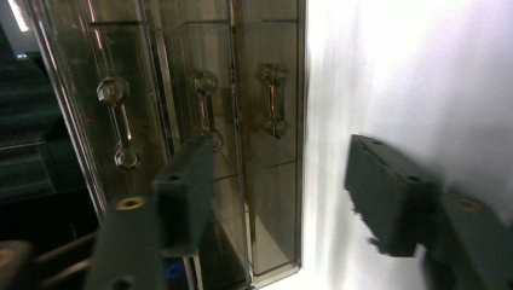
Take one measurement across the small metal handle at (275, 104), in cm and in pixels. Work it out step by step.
True size ≈ 3.5 cm
Edges: (274, 64), (276, 136)
Size in pixels = √((276 − 274)² + (136 − 64)²) = 72 px
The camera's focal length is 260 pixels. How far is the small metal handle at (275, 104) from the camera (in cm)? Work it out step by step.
Depth = focal length × true size / size in pixels = 260 × 3.5 / 72 = 12.6 cm
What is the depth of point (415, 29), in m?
0.073
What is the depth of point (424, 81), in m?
0.074
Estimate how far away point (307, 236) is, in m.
0.159
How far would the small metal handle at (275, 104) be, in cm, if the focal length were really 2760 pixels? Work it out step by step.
Depth = focal length × true size / size in pixels = 2760 × 3.5 / 72 = 134.2 cm
